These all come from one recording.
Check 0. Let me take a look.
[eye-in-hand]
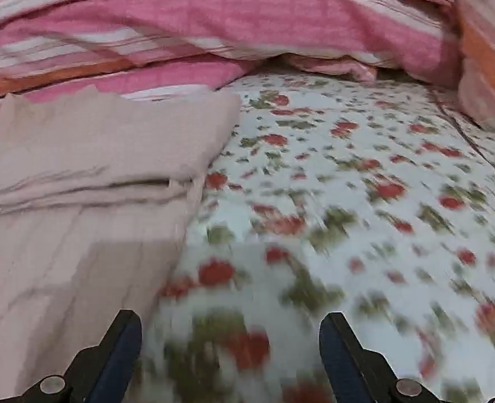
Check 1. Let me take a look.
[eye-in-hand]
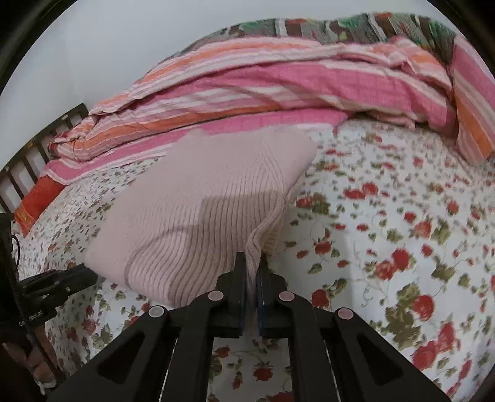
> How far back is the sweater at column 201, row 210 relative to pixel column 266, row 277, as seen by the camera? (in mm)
60 millimetres
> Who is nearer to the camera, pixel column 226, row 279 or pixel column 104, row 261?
pixel column 226, row 279
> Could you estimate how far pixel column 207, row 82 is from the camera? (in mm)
336 millimetres
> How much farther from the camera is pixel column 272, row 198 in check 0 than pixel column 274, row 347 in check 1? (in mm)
110 millimetres
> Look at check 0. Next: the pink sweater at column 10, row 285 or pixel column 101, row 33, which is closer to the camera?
the pink sweater at column 10, row 285
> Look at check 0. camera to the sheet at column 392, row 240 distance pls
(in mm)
166 millimetres
